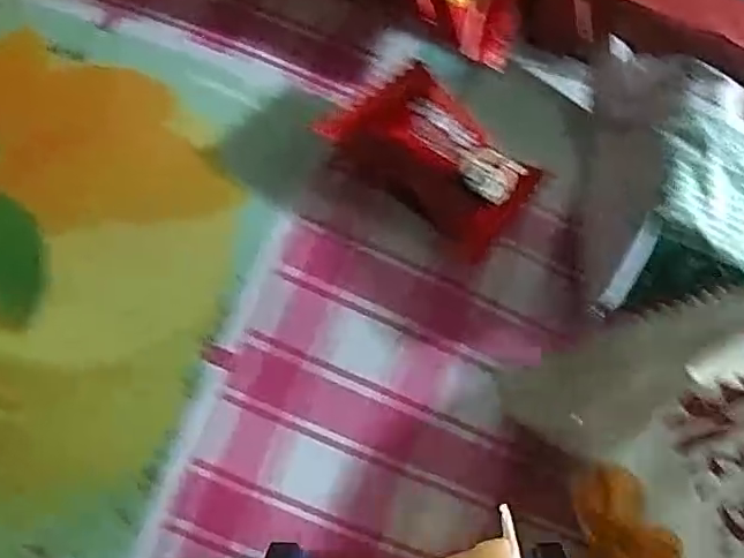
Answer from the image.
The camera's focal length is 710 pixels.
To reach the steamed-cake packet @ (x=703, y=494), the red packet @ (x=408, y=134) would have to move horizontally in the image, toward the right.
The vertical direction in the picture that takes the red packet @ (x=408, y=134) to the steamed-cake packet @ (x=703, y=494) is down.
